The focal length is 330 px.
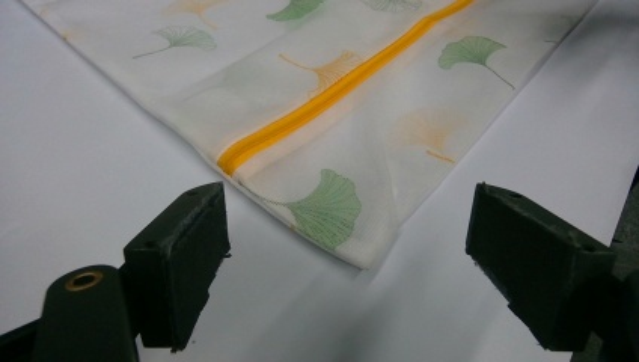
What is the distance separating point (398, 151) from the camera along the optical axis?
0.182 meters

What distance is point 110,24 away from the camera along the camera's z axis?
25.9cm

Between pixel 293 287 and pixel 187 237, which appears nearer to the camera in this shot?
pixel 187 237

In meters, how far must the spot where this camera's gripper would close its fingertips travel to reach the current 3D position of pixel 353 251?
0.042

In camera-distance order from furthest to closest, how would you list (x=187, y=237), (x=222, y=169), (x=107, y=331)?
(x=222, y=169) > (x=187, y=237) > (x=107, y=331)

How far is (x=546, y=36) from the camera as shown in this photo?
0.252m

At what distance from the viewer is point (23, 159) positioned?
179 mm

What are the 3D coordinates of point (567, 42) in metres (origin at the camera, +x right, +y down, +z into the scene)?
(0.189, -0.106, 0.248)

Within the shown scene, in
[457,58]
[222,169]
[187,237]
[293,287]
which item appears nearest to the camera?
[187,237]

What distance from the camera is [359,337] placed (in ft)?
0.416

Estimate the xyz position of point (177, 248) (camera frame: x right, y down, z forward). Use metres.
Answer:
(-0.030, 0.014, 0.069)

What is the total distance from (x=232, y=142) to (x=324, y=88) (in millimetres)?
71

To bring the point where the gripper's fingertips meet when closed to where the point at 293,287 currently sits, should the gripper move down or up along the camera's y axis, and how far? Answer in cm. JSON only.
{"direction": "down", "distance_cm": 3.7}

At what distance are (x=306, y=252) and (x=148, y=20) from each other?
240 mm

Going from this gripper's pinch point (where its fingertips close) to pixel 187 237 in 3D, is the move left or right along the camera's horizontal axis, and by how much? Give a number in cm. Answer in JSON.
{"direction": "left", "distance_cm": 3.9}

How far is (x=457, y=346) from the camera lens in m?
0.125

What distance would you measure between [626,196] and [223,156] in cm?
21.2

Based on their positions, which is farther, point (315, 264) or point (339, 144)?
point (339, 144)

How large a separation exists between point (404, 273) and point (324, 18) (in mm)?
216

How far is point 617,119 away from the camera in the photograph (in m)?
0.201

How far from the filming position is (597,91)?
216 millimetres

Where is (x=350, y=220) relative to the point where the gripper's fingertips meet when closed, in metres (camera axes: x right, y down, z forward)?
(0.005, 0.011, 0.043)

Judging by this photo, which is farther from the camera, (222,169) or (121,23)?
(121,23)

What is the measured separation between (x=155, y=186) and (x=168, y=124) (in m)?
0.045

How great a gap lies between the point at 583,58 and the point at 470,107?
0.113m

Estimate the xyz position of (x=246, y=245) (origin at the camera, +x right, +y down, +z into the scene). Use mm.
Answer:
(-33, 29, 149)

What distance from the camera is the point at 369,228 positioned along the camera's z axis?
15.4cm
